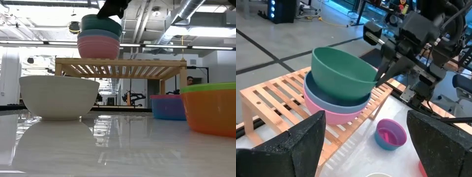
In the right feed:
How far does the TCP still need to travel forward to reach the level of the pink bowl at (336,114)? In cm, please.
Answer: ~18.7 centimeters.
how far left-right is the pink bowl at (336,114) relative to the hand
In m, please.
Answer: 0.043 meters to the left.
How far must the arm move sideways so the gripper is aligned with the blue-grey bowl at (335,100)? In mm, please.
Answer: 46 millimeters to the left.
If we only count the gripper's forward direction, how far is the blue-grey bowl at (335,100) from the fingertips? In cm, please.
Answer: ~19.7 centimeters.
